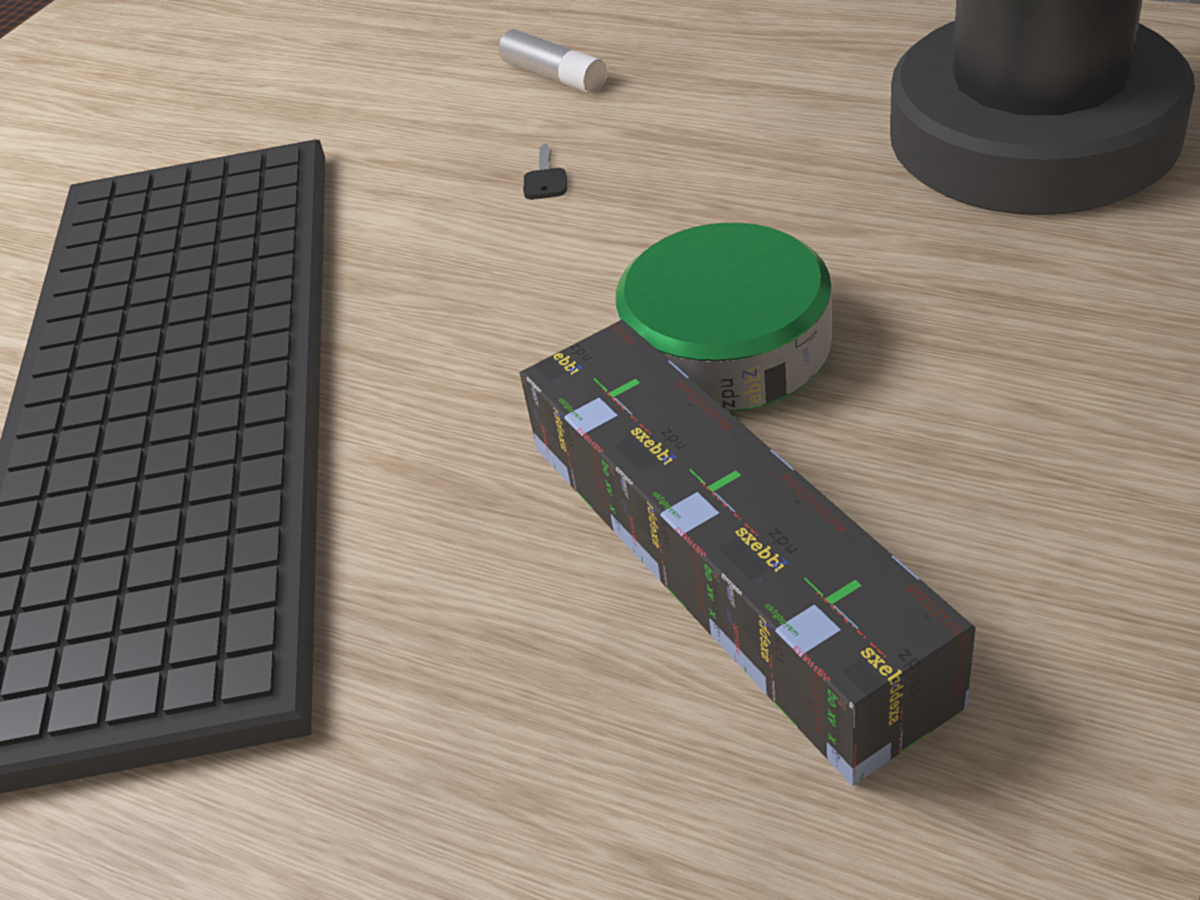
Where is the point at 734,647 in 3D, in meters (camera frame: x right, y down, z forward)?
(0.043, 0.064, 0.433)

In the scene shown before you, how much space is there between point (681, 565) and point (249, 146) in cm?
40.2

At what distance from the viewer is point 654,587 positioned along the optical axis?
0.47 meters

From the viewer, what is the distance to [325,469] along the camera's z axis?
530 millimetres

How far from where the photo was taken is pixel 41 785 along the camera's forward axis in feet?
1.44

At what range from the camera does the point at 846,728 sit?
1.260 ft

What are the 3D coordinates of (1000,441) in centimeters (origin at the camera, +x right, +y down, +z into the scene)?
(14.7, -0.3, 49.5)

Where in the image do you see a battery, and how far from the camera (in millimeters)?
[553, 61], 709 millimeters

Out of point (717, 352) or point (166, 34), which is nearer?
point (717, 352)

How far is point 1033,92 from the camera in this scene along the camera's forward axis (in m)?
0.57

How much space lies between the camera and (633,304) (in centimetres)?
52.3

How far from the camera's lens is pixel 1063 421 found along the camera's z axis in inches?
19.60

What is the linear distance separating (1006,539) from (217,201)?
0.40 m

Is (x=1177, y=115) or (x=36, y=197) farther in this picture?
(x=36, y=197)

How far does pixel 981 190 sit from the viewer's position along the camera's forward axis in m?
0.58

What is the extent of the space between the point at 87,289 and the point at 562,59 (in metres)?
0.27

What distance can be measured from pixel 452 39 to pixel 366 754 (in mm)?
477

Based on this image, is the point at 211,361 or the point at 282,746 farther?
the point at 211,361

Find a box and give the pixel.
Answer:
[753,551]
